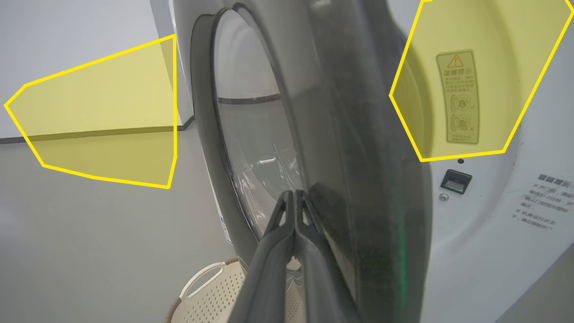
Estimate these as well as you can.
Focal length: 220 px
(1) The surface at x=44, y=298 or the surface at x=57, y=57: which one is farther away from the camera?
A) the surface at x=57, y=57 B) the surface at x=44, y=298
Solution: A
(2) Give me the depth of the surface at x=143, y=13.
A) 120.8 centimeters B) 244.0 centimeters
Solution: A
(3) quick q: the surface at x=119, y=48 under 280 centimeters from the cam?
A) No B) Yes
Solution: B
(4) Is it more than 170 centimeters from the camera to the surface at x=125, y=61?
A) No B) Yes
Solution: A
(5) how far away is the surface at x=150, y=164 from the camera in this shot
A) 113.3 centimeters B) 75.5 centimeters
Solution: A
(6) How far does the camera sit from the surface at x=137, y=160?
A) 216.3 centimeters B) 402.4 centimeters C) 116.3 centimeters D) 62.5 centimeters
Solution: C
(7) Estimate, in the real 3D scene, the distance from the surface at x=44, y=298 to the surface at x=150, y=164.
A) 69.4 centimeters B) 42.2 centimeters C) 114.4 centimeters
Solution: A
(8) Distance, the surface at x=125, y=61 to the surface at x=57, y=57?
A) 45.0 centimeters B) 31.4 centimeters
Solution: B
